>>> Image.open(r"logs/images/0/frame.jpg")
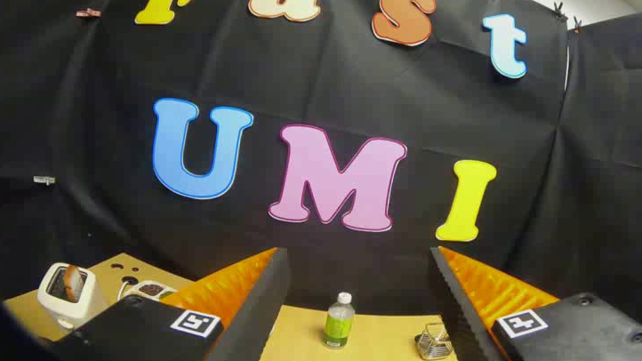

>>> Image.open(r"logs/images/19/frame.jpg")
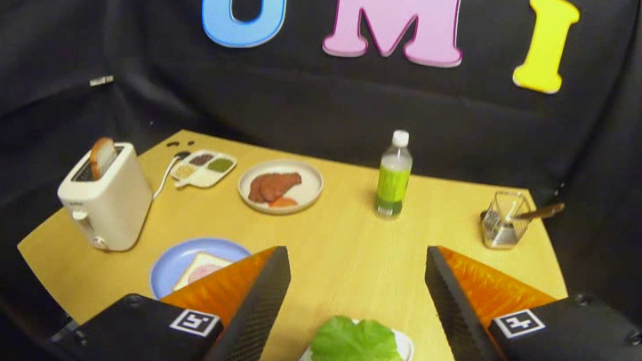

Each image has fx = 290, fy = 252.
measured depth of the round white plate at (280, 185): 67.6cm
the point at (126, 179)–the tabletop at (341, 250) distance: 45.3cm
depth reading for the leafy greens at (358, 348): 32.9cm
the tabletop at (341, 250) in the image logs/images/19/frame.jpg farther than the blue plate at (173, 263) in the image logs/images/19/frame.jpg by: 8.6cm
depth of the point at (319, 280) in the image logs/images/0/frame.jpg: 84.1cm
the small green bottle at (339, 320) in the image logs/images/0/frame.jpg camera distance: 58.7cm
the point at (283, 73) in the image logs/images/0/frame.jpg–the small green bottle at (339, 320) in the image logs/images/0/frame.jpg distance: 72.4cm
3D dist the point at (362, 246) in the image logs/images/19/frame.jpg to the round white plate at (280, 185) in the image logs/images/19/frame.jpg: 25.3cm
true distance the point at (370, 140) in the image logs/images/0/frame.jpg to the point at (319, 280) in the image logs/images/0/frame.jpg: 50.0cm
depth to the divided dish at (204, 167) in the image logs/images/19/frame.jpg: 75.4cm
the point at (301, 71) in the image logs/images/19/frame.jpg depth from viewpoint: 71.8cm
